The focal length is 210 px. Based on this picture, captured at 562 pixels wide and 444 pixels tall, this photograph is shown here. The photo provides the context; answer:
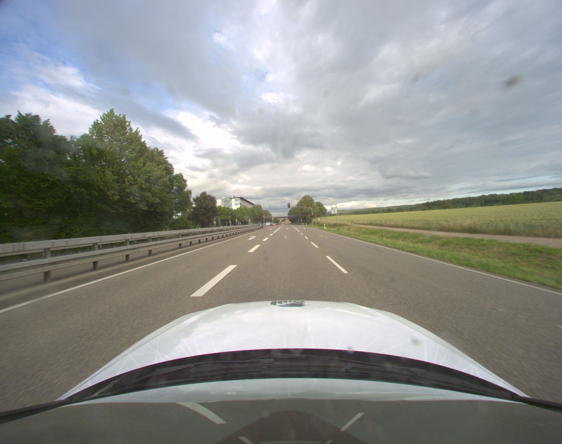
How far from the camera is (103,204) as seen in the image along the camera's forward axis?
20.4 m

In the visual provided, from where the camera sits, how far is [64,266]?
5.43 m

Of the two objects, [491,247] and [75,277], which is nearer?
[75,277]

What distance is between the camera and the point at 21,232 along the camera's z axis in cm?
1487

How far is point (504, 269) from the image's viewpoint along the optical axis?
19.5ft

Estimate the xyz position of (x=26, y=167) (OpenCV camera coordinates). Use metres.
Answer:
(-17.02, -3.48, 13.85)

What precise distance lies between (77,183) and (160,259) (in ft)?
52.0

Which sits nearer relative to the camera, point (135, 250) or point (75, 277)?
point (75, 277)

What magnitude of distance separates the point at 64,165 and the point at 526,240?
30.2 meters

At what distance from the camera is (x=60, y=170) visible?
15048mm

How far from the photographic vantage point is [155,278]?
19.5 ft

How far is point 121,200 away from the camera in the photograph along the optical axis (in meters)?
24.0

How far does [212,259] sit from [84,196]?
54.8 feet

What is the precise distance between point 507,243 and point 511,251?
1.14 metres

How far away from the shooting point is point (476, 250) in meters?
10.3

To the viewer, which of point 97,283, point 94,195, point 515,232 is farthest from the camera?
point 94,195

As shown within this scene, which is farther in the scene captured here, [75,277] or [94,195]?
[94,195]

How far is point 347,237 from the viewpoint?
738 inches

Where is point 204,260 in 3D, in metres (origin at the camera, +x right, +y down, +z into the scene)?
(-3.21, 1.57, 8.41)

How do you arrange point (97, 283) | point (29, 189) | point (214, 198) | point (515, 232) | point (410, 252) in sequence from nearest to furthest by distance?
point (97, 283), point (410, 252), point (515, 232), point (29, 189), point (214, 198)

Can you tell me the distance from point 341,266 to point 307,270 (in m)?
1.22

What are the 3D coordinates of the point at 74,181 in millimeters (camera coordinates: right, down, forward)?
(-16091, -2966, 16110)

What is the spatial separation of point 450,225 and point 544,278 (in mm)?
15789
